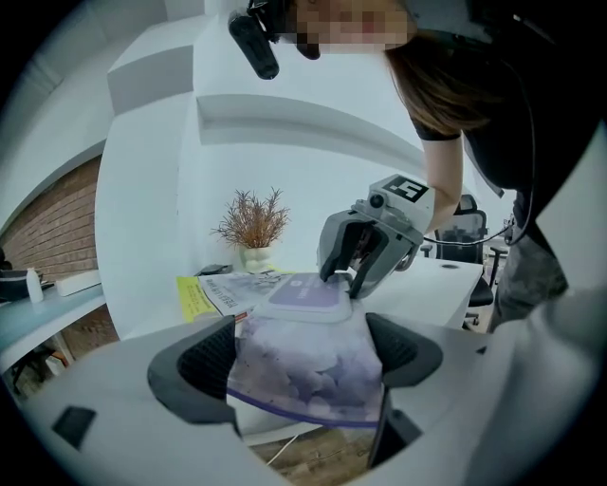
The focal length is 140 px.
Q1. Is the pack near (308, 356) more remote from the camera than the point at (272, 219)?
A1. No

